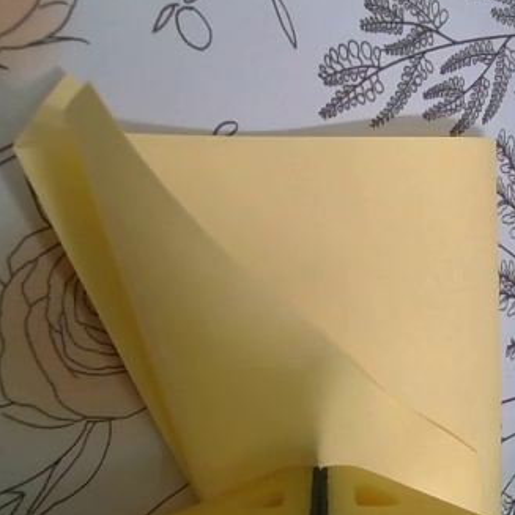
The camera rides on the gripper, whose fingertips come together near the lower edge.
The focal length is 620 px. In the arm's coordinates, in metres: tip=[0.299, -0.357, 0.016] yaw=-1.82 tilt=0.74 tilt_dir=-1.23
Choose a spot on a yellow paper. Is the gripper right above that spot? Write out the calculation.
Yellow paper: at (292, 288)
Going straight down, the gripper lands at: (308, 489)
Error right in the picture: about -0.004 m
Error up in the picture: about 0.032 m
Picture right, in the arm's axes = (cos(yaw), sin(yaw)) = (cos(-1.82), sin(-1.82)) = (-0.247, -0.969)
Picture up, in the arm's axes = (-sin(yaw), cos(yaw)) = (0.969, -0.247)
Move = error right * picture right + error up * picture up = -0.004 * (-0.247, -0.969) + 0.032 * (0.969, -0.247) = (0.032, -0.004) m
Goal = tip + move = (0.299, -0.357) + (0.032, -0.004) = (0.331, -0.361) m
Distance to move = sqrt(0.032^2 + (-0.004)^2) = 0.032 m
Lined up (within 0.02 m)? 0.032 >= 0.02, so no
